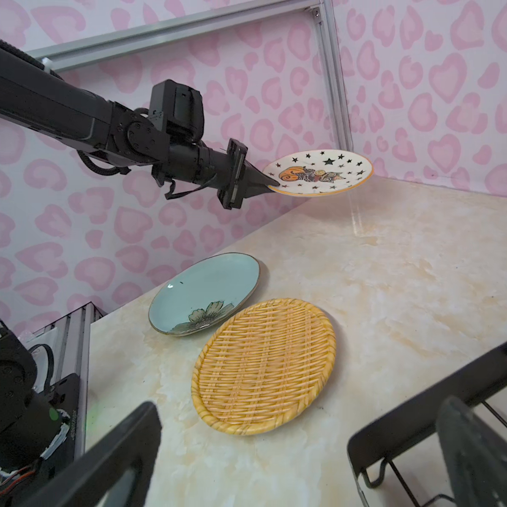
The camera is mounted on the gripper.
Input: Tell me the gap between the fingertips and the woven plate near 265,364. I need it in metres.
Output: 0.266 metres
